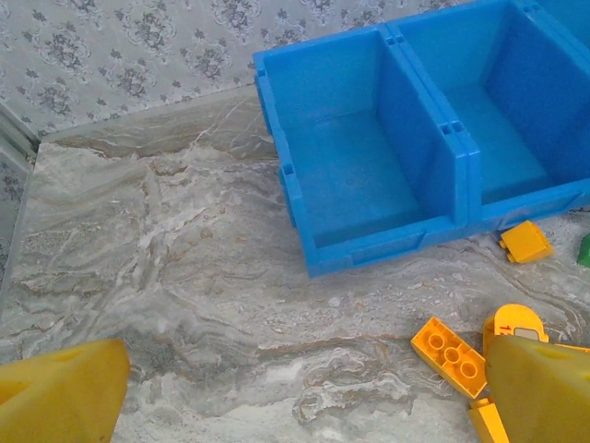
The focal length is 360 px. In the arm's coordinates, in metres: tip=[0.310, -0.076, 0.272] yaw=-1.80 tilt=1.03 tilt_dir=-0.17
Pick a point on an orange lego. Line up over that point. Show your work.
Orange lego: pixel (447, 354)
Where the gripper would land: (334, 426)
Error right in the picture ≈ 0.101 m
Error up in the picture ≈ 0.052 m
Picture right, in the arm's axes = (cos(yaw), sin(yaw)) = (cos(-1.80), sin(-1.80)) = (-0.227, -0.974)
Picture up, in the arm's axes = (-sin(yaw), cos(yaw)) = (0.974, -0.227)
Move = error right × picture right + error up × picture up = 0.101 × (-0.227, -0.974) + 0.052 × (0.974, -0.227) = (0.028, -0.110) m
Target = tip + move = (0.310, -0.076) + (0.028, -0.110) = (0.338, -0.186) m
Length of the move = √(0.028² + (-0.110)²) = 0.114 m
Lined up before the move (within 0.02 m)? 0.114 ≥ 0.02, so no
